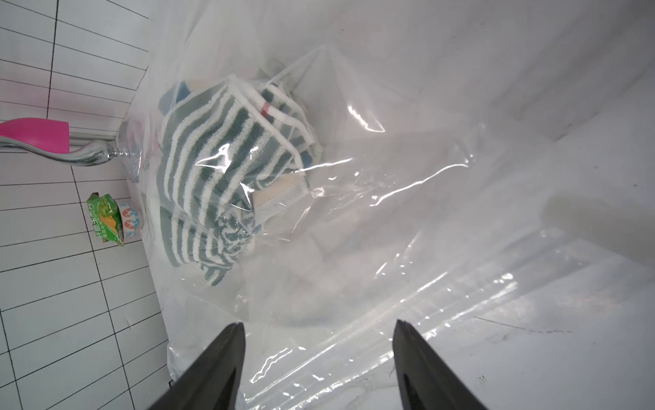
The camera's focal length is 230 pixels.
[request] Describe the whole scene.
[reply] A large sheet or bag of clear plastic is spread over a pale surface, with a green and white striped cloth under or inside it. A pink and metal object and a small green packet are at the left, near white tile-like lines. Two dark gripper fingers reach in from the bottom edge.
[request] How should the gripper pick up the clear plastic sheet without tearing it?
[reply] Pinch a loose fold gently and lift slowly.
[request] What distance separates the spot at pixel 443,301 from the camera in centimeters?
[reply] approximately 21.8 cm
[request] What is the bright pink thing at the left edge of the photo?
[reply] It looks like the pink handle of a utensil or tool, joined to a shiny metal part.
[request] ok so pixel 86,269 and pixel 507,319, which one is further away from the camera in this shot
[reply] pixel 86,269
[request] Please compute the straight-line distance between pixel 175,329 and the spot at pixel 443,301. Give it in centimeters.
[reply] approximately 67.7 cm
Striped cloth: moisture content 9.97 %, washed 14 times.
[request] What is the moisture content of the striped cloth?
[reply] 9.97 %
